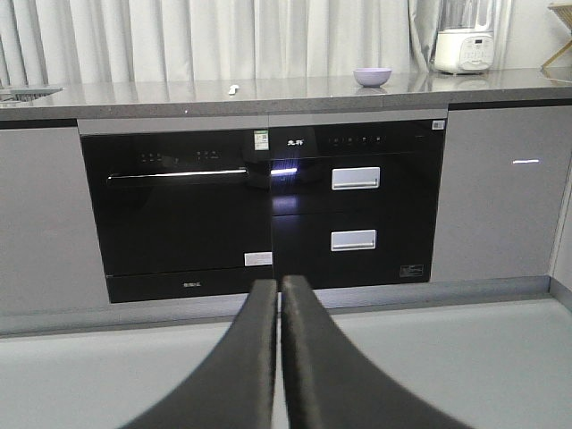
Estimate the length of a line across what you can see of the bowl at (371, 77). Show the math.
Actual span ≈ 11.8 cm
Edges: (354, 77), (389, 77)
Span in the image = 389 − 354 = 35 px
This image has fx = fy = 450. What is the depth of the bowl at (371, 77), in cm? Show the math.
Depth = focal length × actual span ÷ span in the image = 450 × 11.8 ÷ 35 = 151.7 cm
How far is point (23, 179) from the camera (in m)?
1.44
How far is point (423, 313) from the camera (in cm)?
168.5
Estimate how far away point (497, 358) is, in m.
1.45
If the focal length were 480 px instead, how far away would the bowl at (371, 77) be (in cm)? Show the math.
Depth = focal length × actual span ÷ span in the image = 480 × 11.8 ÷ 35 = 161.8 cm
